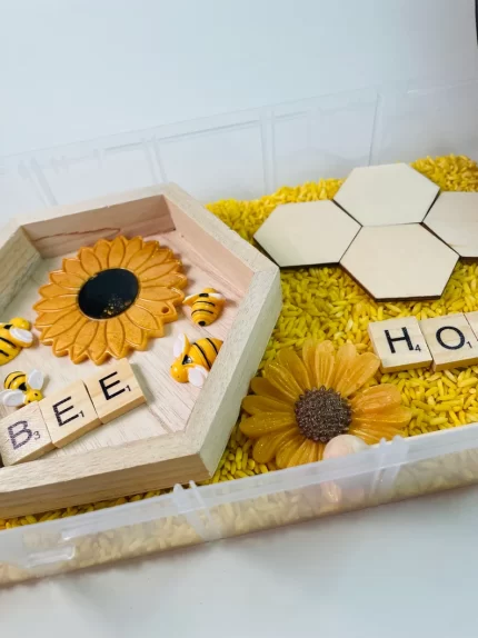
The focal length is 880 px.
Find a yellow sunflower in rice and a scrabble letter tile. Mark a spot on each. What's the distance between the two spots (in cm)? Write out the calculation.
Yellow sunflower in rice: at (318, 404), depth ≈ 30.5 cm
Scrabble letter tile: at (69, 414), depth ≈ 30.8 cm
Gap in the image plane ≈ 8.7 cm
Depth gap = 30.8 − 30.5 = 0.3 cm
Total distance = √(gap in the image plane² + depth gap²) = √(8.7² + 0.3²) = 8.7 cm
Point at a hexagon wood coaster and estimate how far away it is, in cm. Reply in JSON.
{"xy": [399, 261], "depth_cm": 34.8}
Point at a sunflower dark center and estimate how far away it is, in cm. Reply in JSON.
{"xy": [108, 293], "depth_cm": 33.9}
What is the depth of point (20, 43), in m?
0.411
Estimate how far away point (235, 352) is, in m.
0.296
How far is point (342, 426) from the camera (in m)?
0.302
